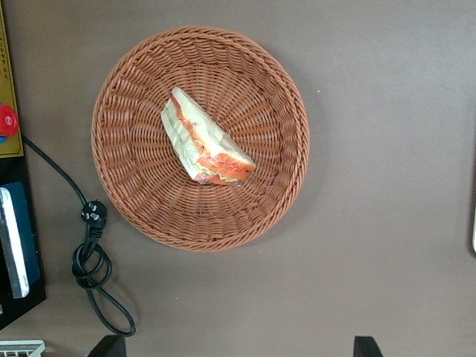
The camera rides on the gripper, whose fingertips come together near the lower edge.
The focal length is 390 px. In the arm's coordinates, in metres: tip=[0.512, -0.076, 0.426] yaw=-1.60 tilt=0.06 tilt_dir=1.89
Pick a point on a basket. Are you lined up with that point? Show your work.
Basket: at (227, 73)
Spot straight below the gripper: (276, 206)
Error right in the image ≈ -0.066 m
Error up in the image ≈ 0.179 m
Image right, in the arm's axes = (cos(yaw), sin(yaw)) = (cos(-1.60), sin(-1.60)) = (-0.029, -1.000)
Image up, in the arm's axes = (-sin(yaw), cos(yaw)) = (1.000, -0.029)
Move = error right × image right + error up × image up = -0.066 × (-0.029, -1.000) + 0.179 × (1.000, -0.029) = (0.181, 0.061) m
Target = tip + move = (0.512, -0.076) + (0.181, 0.061) = (0.693, -0.015) m
Distance to move = √(0.181² + 0.061²) = 0.191 m
Lined up (within 0.02 m)? 0.191 ≥ 0.02, so no
